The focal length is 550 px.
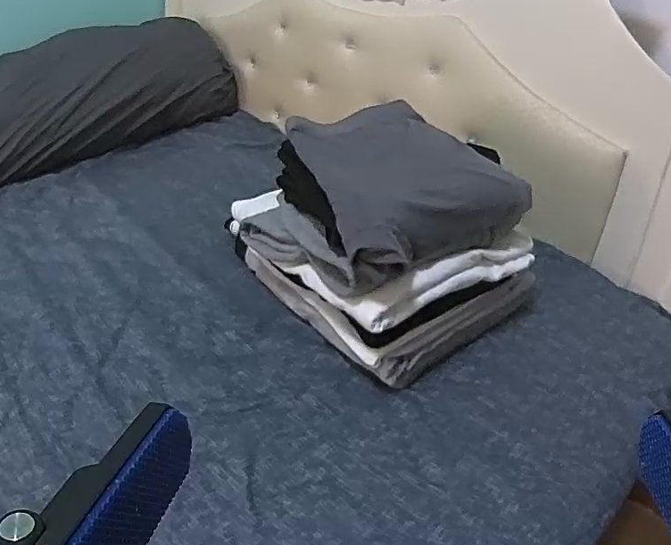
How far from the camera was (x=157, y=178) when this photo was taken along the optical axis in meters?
1.055

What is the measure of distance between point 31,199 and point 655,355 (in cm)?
108.8

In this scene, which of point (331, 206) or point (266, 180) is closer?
point (331, 206)

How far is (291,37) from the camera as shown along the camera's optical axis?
1.088m

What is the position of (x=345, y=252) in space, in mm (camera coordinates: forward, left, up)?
(540, -10, 19)

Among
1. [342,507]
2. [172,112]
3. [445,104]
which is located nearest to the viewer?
[342,507]

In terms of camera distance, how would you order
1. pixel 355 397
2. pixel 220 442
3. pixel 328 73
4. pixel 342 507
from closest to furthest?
pixel 342 507, pixel 220 442, pixel 355 397, pixel 328 73

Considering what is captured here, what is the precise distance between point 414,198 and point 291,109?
0.710 meters

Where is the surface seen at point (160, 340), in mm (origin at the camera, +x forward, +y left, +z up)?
(699, 231, -89)

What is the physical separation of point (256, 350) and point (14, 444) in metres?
0.328

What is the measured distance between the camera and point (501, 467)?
0.536m

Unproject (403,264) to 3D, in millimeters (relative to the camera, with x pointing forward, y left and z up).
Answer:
(515, -64, 7)

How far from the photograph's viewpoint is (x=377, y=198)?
1.732ft

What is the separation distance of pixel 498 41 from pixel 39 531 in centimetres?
88.1

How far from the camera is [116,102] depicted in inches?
41.78

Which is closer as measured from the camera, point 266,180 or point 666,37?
point 666,37

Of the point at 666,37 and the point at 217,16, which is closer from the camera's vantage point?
the point at 666,37

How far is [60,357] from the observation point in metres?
0.648

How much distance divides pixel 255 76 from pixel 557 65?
0.709 metres

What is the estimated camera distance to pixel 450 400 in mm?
620

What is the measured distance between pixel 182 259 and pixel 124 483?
78.6 centimetres

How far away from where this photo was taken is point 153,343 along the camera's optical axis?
0.692m

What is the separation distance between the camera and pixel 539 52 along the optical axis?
2.481 ft
